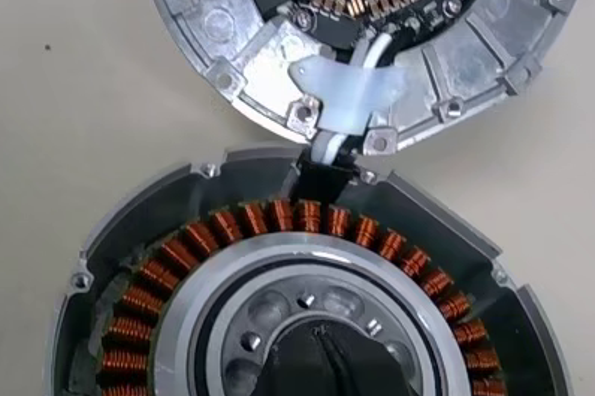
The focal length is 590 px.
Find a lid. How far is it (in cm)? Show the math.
Pixel: (358, 38)
Edges: (177, 42), (550, 42)
Size in pixels = 550 − 177 = 373 px
True size ≈ 7.6 cm
Depth = focal length × true size ÷ size in pixels = 590 × 7.6 ÷ 373 = 12.0 cm
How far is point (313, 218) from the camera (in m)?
0.120
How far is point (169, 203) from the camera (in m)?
0.109
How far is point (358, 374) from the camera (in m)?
0.074
